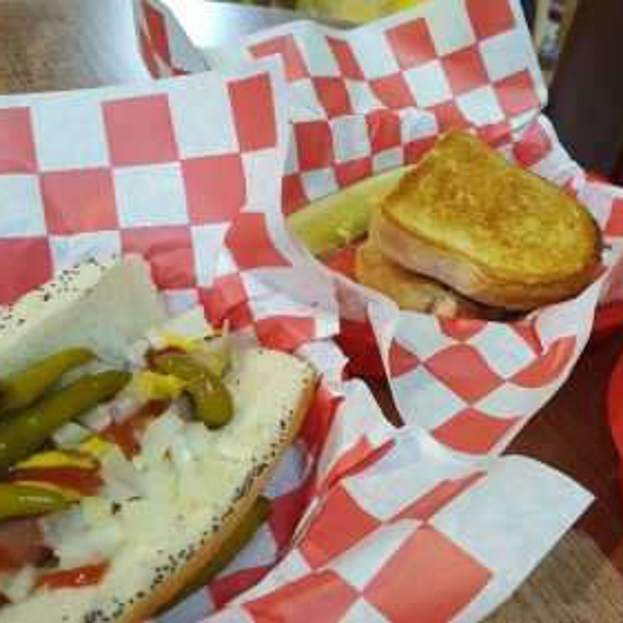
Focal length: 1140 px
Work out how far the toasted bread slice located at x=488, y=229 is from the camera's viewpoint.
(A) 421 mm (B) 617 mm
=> (B) 617 mm
